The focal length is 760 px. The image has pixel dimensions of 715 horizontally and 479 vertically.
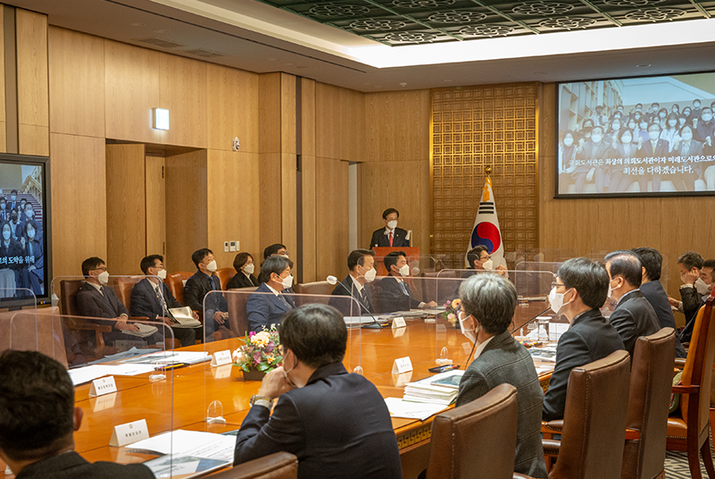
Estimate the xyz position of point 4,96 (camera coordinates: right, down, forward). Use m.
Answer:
(-2.99, -1.21, 6.46)

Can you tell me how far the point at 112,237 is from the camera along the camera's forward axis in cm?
868

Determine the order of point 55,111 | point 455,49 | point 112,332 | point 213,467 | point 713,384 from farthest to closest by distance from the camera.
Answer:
point 455,49 > point 55,111 > point 713,384 > point 112,332 > point 213,467

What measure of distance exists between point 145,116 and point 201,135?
899 mm

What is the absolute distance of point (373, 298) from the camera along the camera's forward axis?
5.55m

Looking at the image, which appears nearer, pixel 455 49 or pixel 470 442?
pixel 470 442

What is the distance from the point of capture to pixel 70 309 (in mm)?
6344

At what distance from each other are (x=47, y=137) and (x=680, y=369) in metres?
5.51

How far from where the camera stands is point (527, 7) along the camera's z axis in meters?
7.83

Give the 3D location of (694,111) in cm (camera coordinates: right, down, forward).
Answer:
(443, -168, 1007)

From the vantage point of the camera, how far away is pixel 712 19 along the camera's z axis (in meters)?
8.57

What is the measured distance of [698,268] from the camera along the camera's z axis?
21.4 ft

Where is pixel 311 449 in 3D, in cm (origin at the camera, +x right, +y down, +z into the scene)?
(-12, 56, 202)

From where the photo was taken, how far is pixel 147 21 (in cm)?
734

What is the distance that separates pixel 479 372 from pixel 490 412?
0.55 meters

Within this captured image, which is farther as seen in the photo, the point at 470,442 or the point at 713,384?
the point at 713,384

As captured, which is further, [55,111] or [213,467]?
[55,111]

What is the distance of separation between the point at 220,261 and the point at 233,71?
2.43 metres

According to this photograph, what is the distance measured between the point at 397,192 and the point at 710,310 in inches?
312

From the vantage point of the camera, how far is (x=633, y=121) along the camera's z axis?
10370 mm

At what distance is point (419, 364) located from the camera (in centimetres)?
409

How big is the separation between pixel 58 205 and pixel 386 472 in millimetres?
6125

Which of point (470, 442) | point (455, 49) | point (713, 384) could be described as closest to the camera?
point (470, 442)
